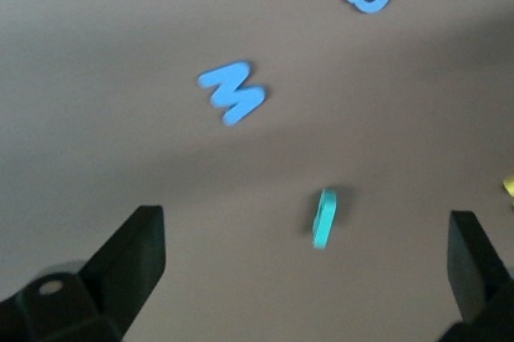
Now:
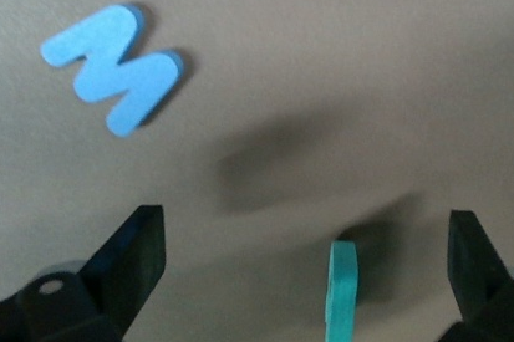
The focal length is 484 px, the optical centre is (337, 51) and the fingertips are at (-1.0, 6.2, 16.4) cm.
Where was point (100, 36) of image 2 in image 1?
[229, 76]
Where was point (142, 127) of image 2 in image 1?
[240, 122]
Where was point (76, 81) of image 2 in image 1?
[212, 96]
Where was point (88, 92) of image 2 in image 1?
[217, 103]
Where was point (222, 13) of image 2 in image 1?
[289, 71]
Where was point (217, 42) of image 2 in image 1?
[284, 84]
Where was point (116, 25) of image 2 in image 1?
[238, 71]
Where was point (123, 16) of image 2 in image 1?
[242, 68]
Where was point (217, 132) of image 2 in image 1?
[275, 128]
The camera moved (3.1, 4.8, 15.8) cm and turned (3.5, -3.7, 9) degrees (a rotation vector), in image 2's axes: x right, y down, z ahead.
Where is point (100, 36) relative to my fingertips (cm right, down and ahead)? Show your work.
In image 1: (229, 76)
Lens distortion: small
Corrected for the turn = (229, 76) rotated by (-3.5, 3.7, -9) degrees = (268, 119)
Shift in x = 268 − 100 = 168 px
Pixels from centre = 268 − 337 = -69 px
Depth = (focal length × move right − pixels from centre × move ahead) ÷ shift = (484 × 3.1 − (-69) × 15.8) ÷ 168 = (1500.4 − (-1090.2)) ÷ 168 = 2590.6 ÷ 168 = 15.4 cm
Right of the camera = (x − centre x) × depth ÷ focal length = (100 − 337) × 15.4 ÷ 484 = -7.5 cm
Down from the camera = (y − centre y) × depth ÷ focal length = (36 − 51) × 15.4 ÷ 484 = -0.5 cm
Offset = (right, down, depth) − fingertips = (-7.5, -0.5, 15.4) − (-1.0, 6.2, 16.4) = (-6.5, -6.7, -1.0) cm
Would closing now pinch that exact spot? no
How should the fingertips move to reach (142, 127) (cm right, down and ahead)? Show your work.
In image 1: (240, 122)
Lens distortion: small
Corrected for the turn = (240, 122) rotated by (-3.5, 3.7, -9) degrees = (286, 163)
Shift in x = 286 − 142 = 144 px
Pixels from centre = 286 − 337 = -51 px
Depth = (focal length × move right − pixels from centre × move ahead) ÷ shift = (484 × 3.1 − (-51) × 15.8) ÷ 144 = (1500.4 − (-805.8)) ÷ 144 = 2306.2 ÷ 144 = 16.0 cm
Right of the camera = (x − centre x) × depth ÷ focal length = (142 − 337) × 16.0 ÷ 484 = -6.4 cm
Down from the camera = (y − centre y) × depth ÷ focal length = (127 − 51) × 16.0 ÷ 484 = 2.5 cm
Offset = (right, down, depth) − fingertips = (-6.4, 2.5, 16.0) − (-1.0, 6.2, 16.4) = (-5.4, -3.7, -0.4) cm
Would closing now pinch that exact spot? no
